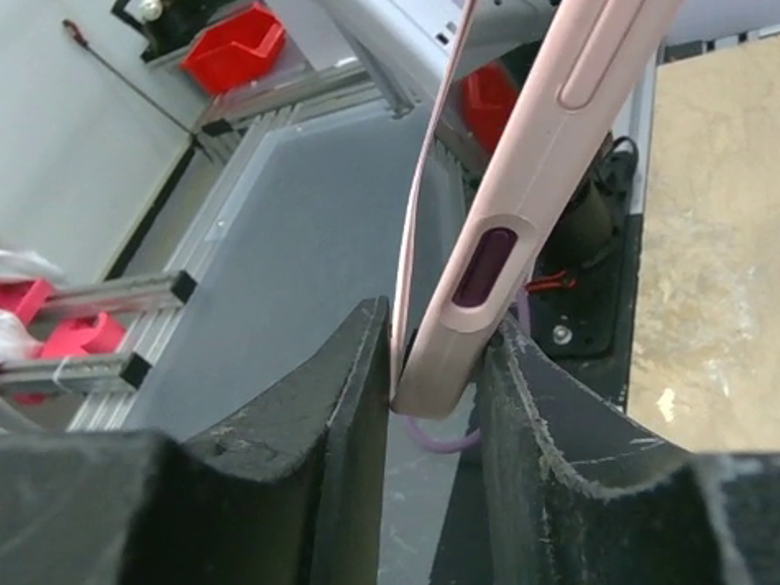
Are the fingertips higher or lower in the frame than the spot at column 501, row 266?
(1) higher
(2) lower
(2) lower
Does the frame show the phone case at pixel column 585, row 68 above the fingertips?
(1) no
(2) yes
(2) yes
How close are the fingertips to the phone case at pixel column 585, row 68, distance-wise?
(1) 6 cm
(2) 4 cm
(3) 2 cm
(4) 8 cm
(4) 8 cm
